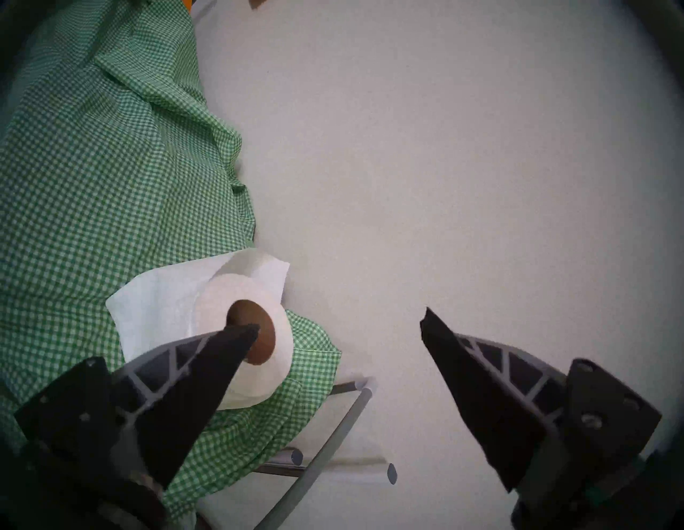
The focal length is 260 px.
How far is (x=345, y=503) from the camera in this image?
0.427 meters

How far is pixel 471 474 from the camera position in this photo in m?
0.320

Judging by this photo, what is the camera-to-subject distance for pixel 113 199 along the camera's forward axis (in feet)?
0.676

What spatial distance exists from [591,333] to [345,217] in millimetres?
341

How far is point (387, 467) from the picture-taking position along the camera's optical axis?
1.129 feet

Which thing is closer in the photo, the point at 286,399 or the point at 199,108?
the point at 286,399

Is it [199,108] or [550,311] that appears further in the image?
[199,108]

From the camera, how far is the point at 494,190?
28.3 centimetres

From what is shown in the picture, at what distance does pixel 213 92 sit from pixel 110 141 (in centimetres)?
34.3

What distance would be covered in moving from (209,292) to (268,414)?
14.2 cm

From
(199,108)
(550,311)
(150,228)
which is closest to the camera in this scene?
(150,228)

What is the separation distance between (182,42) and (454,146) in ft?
1.460

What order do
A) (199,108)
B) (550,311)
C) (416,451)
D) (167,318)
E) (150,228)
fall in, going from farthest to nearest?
1. (416,451)
2. (199,108)
3. (550,311)
4. (150,228)
5. (167,318)

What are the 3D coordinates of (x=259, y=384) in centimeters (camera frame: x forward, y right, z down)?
(17.0, -5.3, 8.5)

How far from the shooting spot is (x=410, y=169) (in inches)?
12.78

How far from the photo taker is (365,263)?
0.365 metres

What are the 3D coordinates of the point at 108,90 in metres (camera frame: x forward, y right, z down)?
(0.246, -0.282, -0.207)

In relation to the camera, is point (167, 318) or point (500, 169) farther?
point (500, 169)

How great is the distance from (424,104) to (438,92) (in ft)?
0.072

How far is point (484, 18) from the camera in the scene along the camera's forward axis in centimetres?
25.5

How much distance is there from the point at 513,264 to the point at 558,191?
96 mm

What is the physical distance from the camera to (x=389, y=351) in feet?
1.184

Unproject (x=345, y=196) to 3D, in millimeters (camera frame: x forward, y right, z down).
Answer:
(369, 10, -90)
